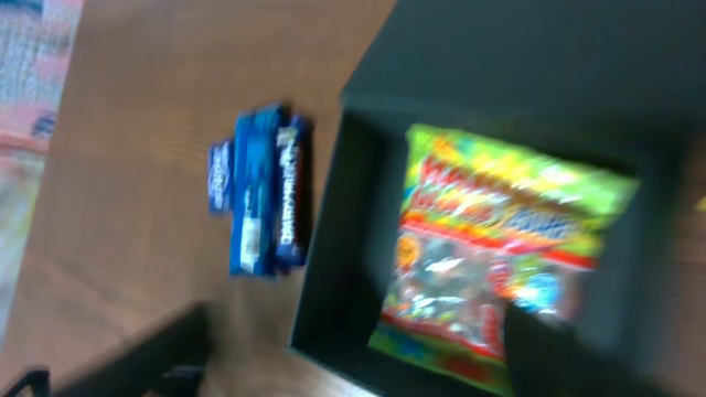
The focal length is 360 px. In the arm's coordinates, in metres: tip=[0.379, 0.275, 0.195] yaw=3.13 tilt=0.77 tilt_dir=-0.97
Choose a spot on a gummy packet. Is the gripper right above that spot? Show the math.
Gummy packet: at (511, 208)
Spot straight below the gripper: (476, 286)
Gap right in the image ≈ 0.026 m
Gap up in the image ≈ 0.052 m
Image right, in the arm's axes = (cos(yaw), sin(yaw)) = (cos(3.13), sin(3.13)) = (-1.000, 0.012)
Image up, in the arm's axes = (-sin(yaw), cos(yaw)) = (-0.012, -1.000)
Move = gap right × image right + gap up × image up = 0.026 × (-1.000, 0.012) + 0.052 × (-0.012, -1.000) = (-0.027, -0.052) m
New position = tip + move = (0.379, 0.275) + (-0.027, -0.052) = (0.352, 0.223) m
Length of the move = √((-0.027)² + (-0.052)²) = 0.059 m
Lined up (within 0.02 m)? 0.059 ≥ 0.02, so no
